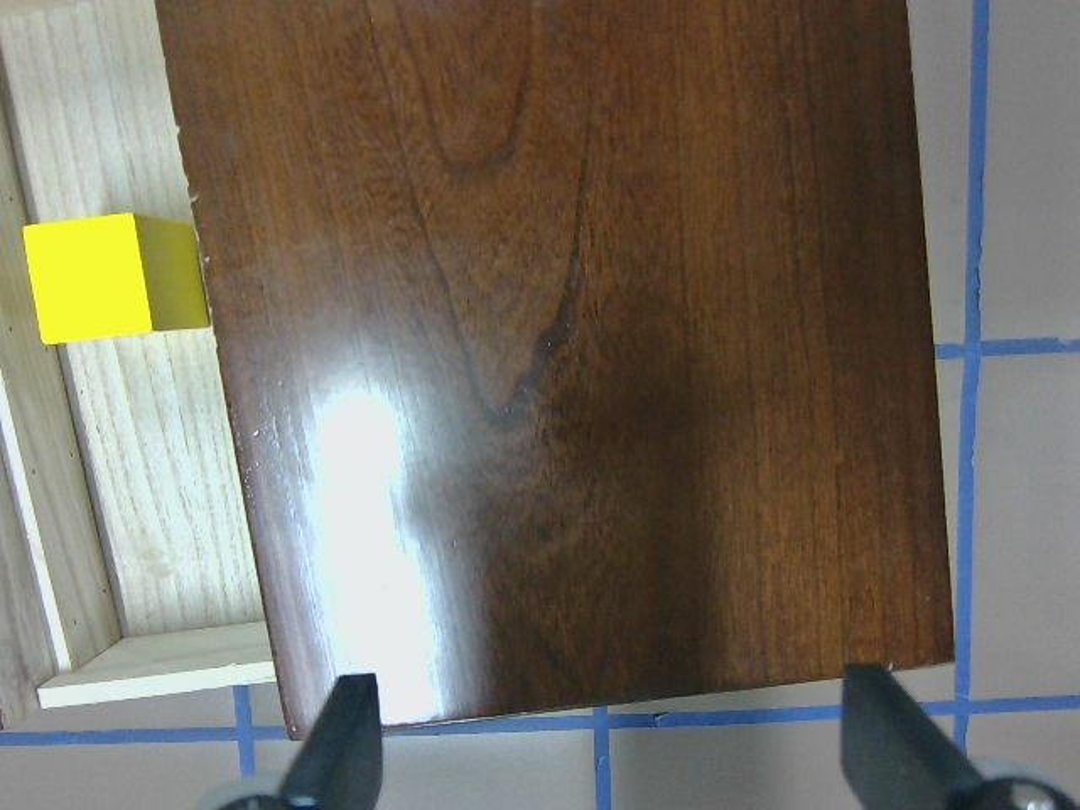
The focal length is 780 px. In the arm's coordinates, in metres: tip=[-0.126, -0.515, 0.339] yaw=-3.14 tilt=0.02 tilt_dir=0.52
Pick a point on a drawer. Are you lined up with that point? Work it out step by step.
Drawer: at (129, 599)
Going straight down, the gripper lands at: (582, 500)
Gap right in the picture ≈ -0.262 m
Gap up in the picture ≈ -0.089 m
Picture right, in the arm's axes = (cos(yaw), sin(yaw)) = (cos(-3.14), sin(-3.14)) = (-1.000, -0.002)
Picture up, in the arm's axes = (-sin(yaw), cos(yaw)) = (0.002, -1.000)
Move = gap right · picture right + gap up · picture up = -0.262 · (-1.000, -0.002) + (-0.089) · (0.002, -1.000) = (0.262, 0.090) m
Goal = tip + move = (-0.126, -0.515) + (0.262, 0.090) = (0.136, -0.425) m
Length of the move = √(0.262² + 0.090²) = 0.277 m
Lined up (within 0.02 m)? 0.277 ≥ 0.02, so no
